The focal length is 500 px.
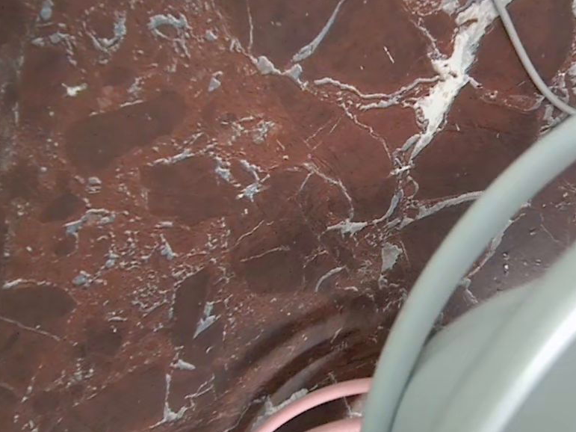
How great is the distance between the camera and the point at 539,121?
0.250 m

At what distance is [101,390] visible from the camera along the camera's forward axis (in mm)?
250

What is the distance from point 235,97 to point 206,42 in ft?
0.086

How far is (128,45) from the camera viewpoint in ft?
0.782

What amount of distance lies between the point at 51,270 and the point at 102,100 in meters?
0.074

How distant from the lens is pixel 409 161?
249mm

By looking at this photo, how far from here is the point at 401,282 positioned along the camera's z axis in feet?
0.831

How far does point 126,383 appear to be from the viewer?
9.87 inches

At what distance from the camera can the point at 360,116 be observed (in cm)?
24.6

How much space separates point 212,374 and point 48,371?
0.070m

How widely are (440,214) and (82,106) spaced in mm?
174

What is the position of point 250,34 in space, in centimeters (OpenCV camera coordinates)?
(-1.6, -8.0, 24.0)

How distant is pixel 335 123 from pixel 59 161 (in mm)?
123

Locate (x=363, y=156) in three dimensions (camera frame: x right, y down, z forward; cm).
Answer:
(3.9, -2.8, 24.7)

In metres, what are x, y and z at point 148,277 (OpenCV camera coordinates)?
(-0.061, 0.026, 0.247)

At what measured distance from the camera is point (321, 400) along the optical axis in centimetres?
23.5

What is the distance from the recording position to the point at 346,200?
0.816ft
